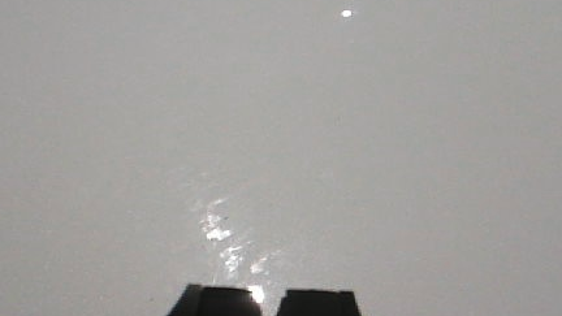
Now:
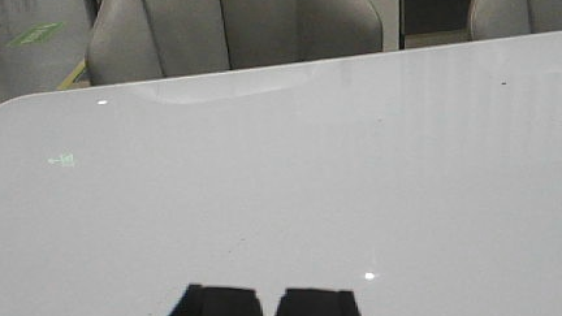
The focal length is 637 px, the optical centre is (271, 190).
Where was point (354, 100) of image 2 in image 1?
out of view
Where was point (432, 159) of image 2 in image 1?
[451, 77]
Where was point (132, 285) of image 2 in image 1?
[106, 287]
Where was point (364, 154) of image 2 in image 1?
[369, 63]
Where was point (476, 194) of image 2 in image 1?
[503, 146]
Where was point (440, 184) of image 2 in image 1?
[460, 125]
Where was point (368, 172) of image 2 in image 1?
[374, 98]
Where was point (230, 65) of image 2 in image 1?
out of view
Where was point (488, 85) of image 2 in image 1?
out of view
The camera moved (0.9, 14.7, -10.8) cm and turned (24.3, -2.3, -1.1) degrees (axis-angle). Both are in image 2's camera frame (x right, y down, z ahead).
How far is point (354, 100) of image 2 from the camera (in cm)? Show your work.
In image 1: out of view, so can't triangulate
Depth by eye ≈ 72.3 cm
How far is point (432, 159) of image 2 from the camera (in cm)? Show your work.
In image 1: (451, 77)
Lens distortion: small
With the camera's turn undone = (451, 77) rotated by (-24.3, 2.3, 1.1) degrees = (482, 356)
Parallax in y = 356 - 159 = 197 px
Pixels from centre = 356 - 190 = 166 px
Depth = (focal length × move down - pixels from centre × move ahead) / parallax = (637 × 14.7 - 166 × (-10.8)) / 197 = (9363.9 - (-1792.8)) / 197 = 11156.7 / 197 = 56.6 cm
